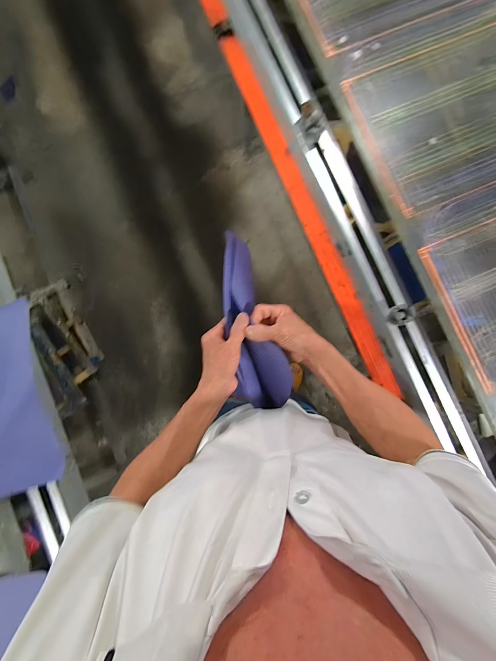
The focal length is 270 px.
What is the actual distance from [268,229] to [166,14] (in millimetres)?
1098

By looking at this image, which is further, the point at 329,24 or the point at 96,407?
the point at 96,407

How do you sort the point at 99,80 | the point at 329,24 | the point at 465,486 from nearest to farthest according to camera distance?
the point at 465,486, the point at 329,24, the point at 99,80

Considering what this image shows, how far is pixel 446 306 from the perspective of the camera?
1.690 feet

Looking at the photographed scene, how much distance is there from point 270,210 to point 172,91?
74.0 centimetres

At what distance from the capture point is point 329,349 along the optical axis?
40.1 centimetres

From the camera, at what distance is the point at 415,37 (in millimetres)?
556

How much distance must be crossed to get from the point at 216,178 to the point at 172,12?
76.5cm

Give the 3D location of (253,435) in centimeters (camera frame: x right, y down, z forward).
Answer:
(0.7, 13.0, 33.3)

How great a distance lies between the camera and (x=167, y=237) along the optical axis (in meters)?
1.28

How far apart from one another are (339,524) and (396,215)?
0.55 metres

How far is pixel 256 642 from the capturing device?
0.14m

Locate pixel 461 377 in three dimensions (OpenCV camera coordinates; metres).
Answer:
(0.410, 0.091, 0.516)

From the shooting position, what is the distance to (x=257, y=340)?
395 mm

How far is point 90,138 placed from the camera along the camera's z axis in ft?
3.97

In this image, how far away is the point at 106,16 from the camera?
123.0 centimetres

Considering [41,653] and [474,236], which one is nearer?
[41,653]

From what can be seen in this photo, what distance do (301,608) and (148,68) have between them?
73.21 inches

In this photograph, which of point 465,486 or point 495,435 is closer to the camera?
point 465,486

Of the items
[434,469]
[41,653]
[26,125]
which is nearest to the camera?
[41,653]

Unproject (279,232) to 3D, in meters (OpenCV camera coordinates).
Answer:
(0.150, -0.471, 1.286)

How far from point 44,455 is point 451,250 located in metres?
0.83

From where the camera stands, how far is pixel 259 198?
1280mm
